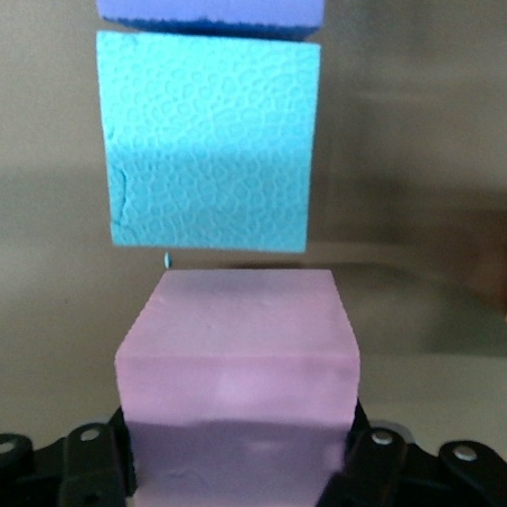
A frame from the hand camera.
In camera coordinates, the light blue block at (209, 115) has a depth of 119 mm.
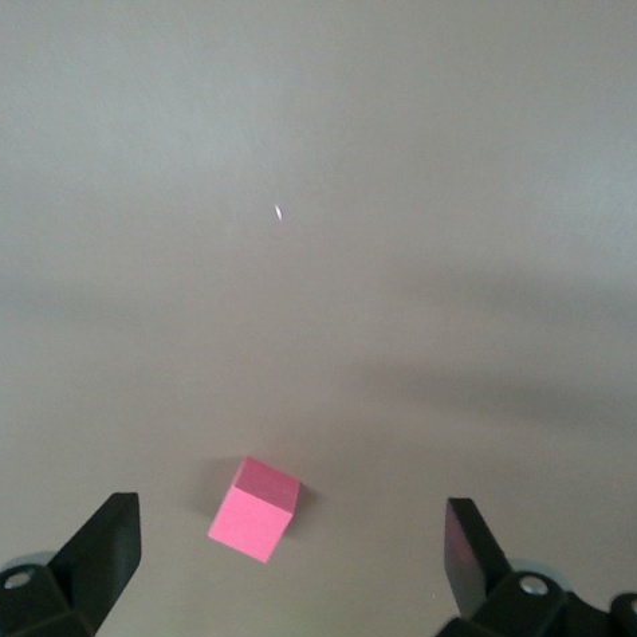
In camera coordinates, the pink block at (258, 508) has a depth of 474 mm.
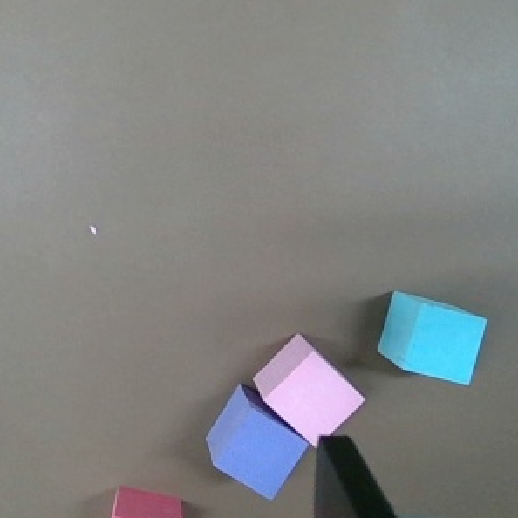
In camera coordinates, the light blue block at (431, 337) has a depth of 565 mm.
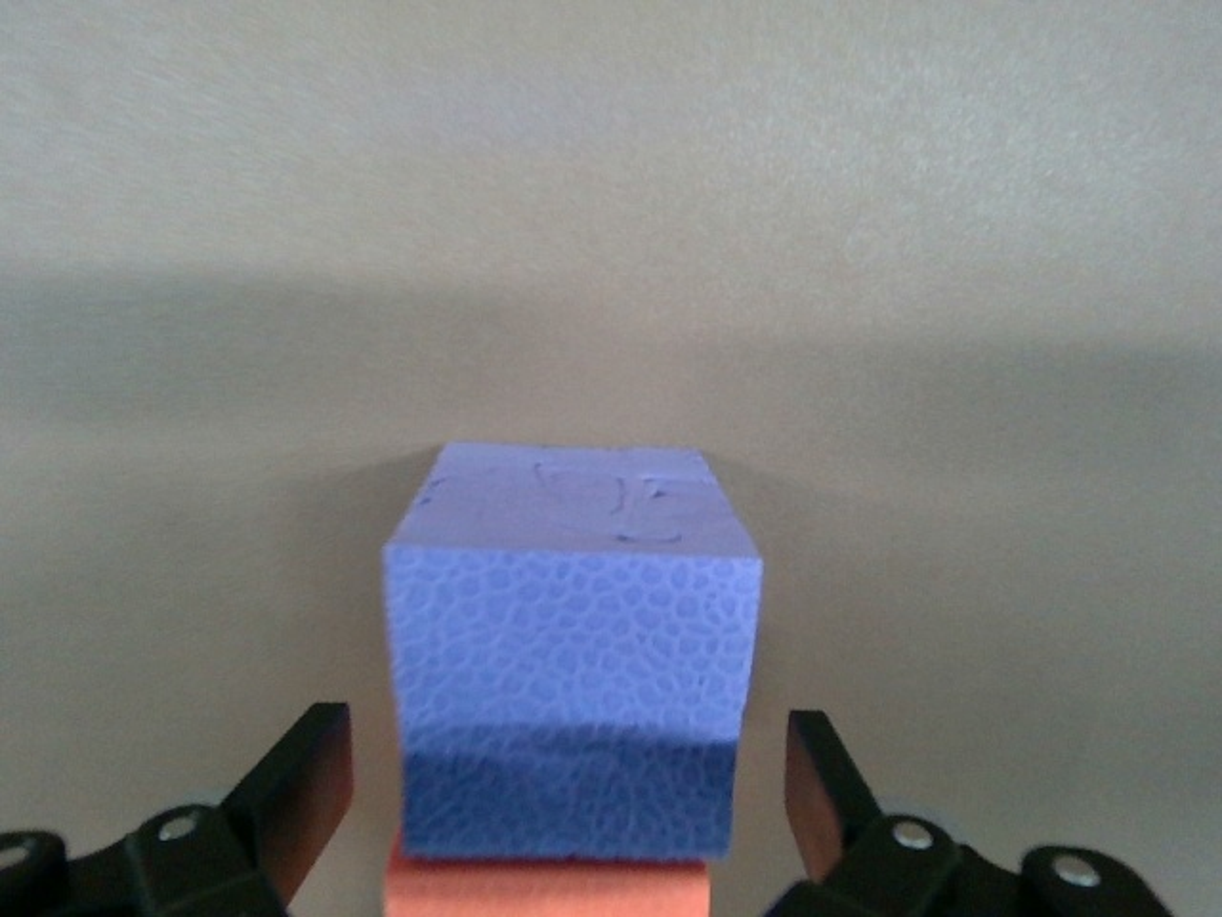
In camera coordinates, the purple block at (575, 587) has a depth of 116 mm.
